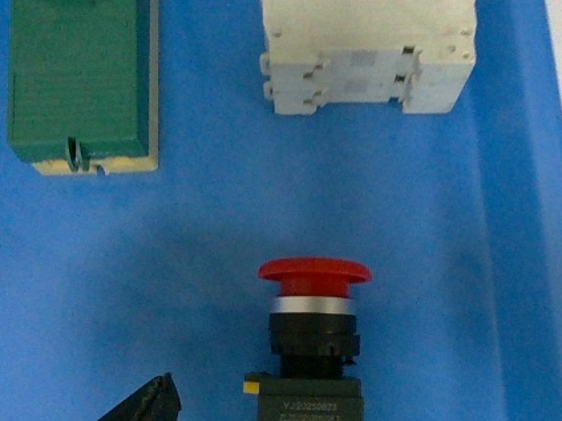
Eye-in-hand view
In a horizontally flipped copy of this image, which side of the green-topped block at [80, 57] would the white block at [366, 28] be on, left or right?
Left
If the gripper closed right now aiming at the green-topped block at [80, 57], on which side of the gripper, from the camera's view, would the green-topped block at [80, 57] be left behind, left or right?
Left
